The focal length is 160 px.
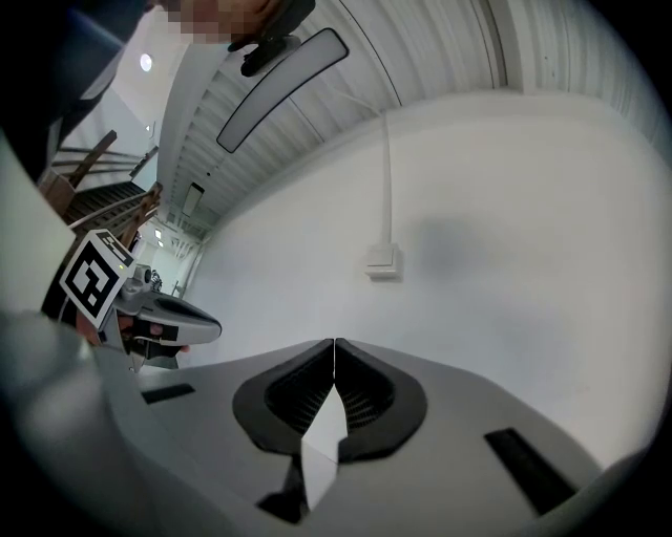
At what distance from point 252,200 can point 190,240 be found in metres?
3.04

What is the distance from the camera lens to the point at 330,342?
10.0 centimetres

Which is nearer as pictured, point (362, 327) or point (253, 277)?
point (362, 327)

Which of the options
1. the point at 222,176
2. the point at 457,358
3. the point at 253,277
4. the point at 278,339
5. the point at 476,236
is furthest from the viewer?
the point at 222,176

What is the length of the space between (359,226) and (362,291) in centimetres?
23.3

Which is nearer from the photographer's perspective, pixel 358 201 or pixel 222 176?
pixel 358 201

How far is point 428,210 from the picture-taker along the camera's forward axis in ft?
1.35

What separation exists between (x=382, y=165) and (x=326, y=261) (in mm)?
488

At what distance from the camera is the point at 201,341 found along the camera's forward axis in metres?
0.14

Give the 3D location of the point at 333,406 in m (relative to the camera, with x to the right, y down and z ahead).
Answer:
(-0.007, 0.381, 0.334)

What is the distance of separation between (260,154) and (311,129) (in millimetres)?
640

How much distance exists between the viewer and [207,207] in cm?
241.1

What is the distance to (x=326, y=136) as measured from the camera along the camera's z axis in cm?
114.7

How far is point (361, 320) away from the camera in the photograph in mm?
399

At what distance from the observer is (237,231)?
142.0 centimetres

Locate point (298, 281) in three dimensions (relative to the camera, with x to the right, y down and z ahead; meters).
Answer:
(-0.144, 0.071, 0.599)

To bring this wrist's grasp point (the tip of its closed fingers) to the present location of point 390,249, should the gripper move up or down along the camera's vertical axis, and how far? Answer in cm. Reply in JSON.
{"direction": "up", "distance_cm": 9.0}

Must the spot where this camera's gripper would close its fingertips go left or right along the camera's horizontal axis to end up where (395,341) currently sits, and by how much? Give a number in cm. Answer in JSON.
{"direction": "right", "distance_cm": 14.5}

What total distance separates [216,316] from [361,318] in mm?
1123

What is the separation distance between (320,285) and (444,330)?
0.38 metres

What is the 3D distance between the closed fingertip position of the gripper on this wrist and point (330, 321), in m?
0.36

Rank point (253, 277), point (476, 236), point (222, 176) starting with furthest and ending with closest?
point (222, 176) > point (253, 277) > point (476, 236)

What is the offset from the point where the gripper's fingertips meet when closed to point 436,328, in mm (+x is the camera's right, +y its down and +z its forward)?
(224, 89, 186)

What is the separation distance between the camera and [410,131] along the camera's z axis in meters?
0.61

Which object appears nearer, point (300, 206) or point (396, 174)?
point (396, 174)

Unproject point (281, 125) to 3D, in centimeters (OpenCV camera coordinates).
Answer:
(-46.7, -120.1, 106.8)

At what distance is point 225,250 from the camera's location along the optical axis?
1.45 meters
